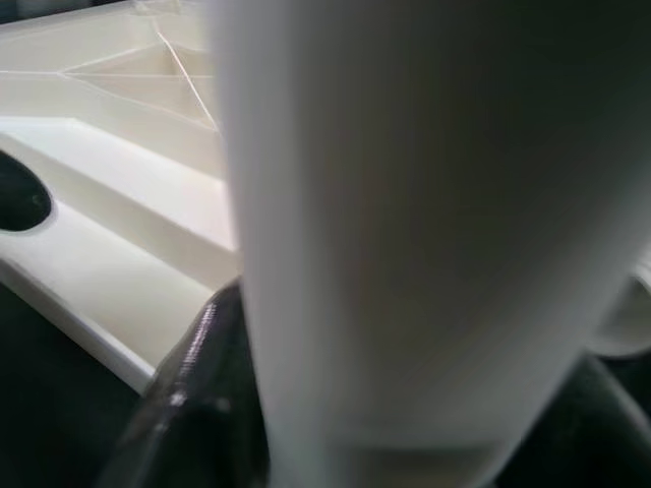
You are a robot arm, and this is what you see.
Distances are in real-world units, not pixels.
The direct distance between the spot at (263, 430) and the spot at (568, 265) works out to 6 cm.
The direct distance between the spot at (582, 248) and the spot at (470, 95) works out to 5 cm.
The direct distance between the spot at (360, 69) and the spot at (489, 305) works out to 3 cm.
The depth of the spot at (360, 69) is 4 cm.
The camera sees the spot at (582, 248) at a depth of 8 cm.
In this image, the depth of the spot at (470, 95) is roughly 4 cm.
From where the picture was taken, the spot at (568, 265) is about 8 cm away.
The spot at (263, 430) lies at roughly 6 cm from the camera.
